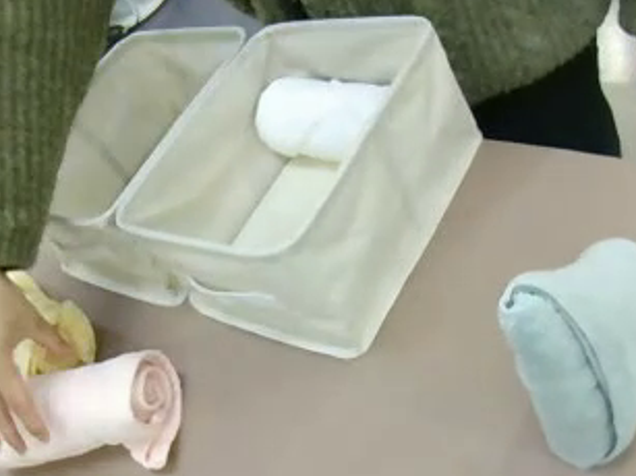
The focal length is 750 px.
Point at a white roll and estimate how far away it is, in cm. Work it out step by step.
Location: (318, 119)
Endpoints: (316, 159), (324, 80)
Apparent size = √((324 − 316)² + (159 − 80)²) = 79 px
Actual size ≈ 8.0 cm
Distance from the camera = focal length × actual size ÷ apparent size = 750 × 8.0 ÷ 79 = 75.9 cm
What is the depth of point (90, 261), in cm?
78.8
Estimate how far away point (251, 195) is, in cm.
78.7
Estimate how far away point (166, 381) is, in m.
0.69
